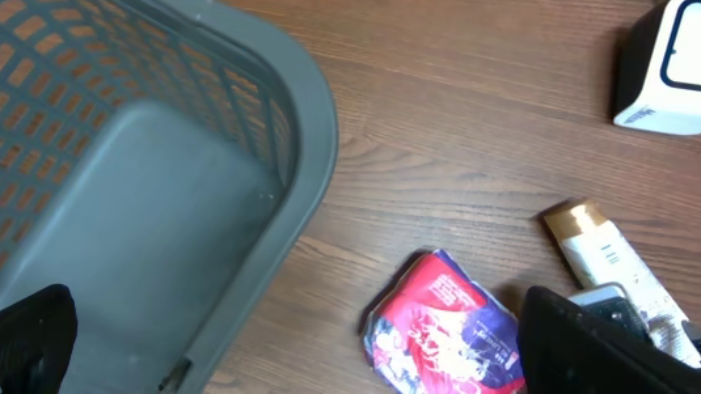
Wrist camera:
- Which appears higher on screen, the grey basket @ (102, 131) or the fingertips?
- The grey basket @ (102, 131)
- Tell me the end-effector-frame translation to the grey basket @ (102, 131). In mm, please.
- 211 mm to the left, 111 mm down, 374 mm forward
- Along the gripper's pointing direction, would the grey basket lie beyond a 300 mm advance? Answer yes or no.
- Yes
